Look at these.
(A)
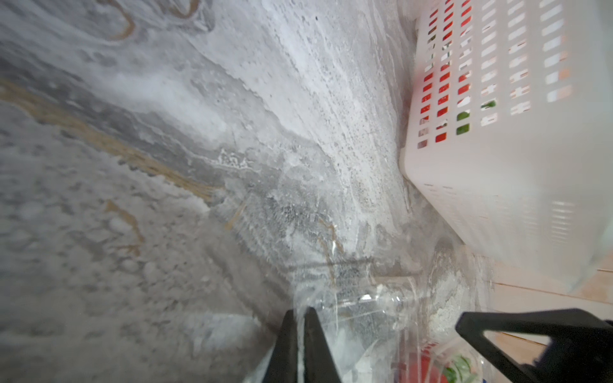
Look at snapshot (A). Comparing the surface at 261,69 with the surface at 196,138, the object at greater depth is the surface at 261,69.
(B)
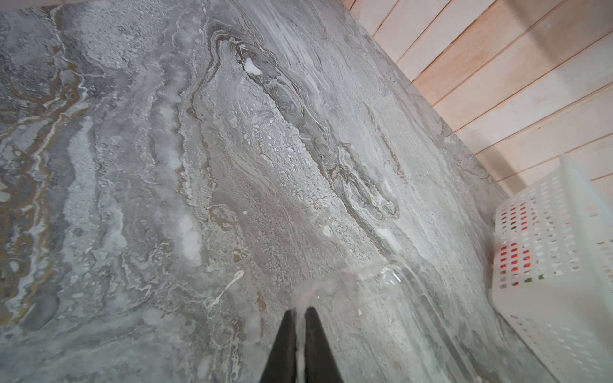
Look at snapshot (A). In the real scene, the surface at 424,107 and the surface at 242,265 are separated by 18.7 cm, point to point.
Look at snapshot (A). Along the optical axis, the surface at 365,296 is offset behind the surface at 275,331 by 4.9 cm.
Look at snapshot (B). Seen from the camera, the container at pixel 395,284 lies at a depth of 21.2 cm.
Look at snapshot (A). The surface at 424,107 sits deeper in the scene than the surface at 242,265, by 9.6 cm.
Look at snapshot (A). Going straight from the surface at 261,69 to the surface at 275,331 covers 10.9 cm.
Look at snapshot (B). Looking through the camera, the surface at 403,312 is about 20.4 cm away.
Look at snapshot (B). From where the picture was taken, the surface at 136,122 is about 15.6 cm away.
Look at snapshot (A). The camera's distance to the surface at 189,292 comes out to 7.2 cm.
